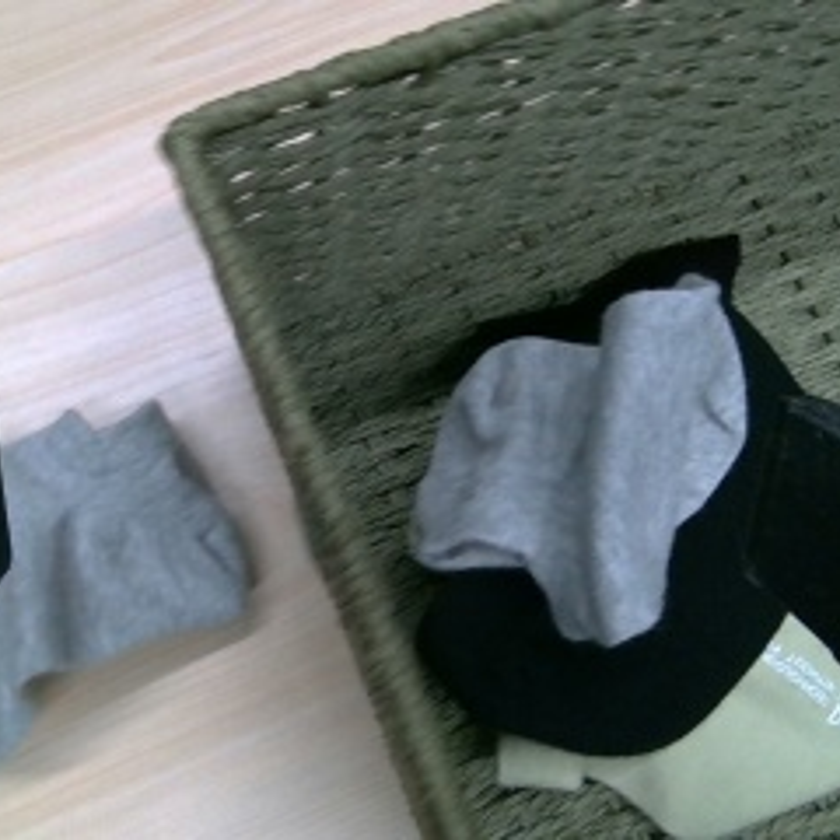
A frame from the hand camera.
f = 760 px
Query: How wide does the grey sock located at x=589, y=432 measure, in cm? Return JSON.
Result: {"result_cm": 7.5}
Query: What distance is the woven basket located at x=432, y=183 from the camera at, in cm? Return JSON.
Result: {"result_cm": 20.4}
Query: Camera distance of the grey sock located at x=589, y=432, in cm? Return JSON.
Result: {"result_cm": 18.9}
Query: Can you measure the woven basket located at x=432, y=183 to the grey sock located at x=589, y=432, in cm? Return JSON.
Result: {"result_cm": 7.8}
